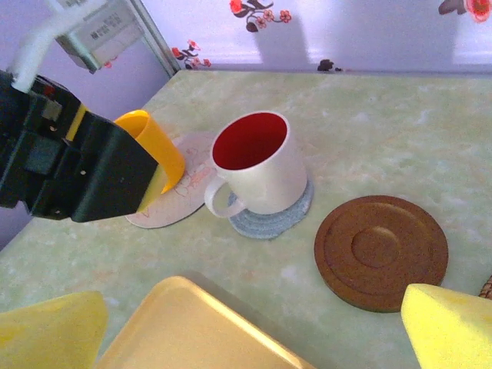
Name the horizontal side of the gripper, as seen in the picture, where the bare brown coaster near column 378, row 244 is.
right
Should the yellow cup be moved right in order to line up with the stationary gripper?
Yes.
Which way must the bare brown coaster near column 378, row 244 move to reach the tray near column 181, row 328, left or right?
left
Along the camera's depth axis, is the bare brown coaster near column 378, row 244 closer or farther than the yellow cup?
closer
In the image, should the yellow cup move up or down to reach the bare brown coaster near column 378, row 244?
down
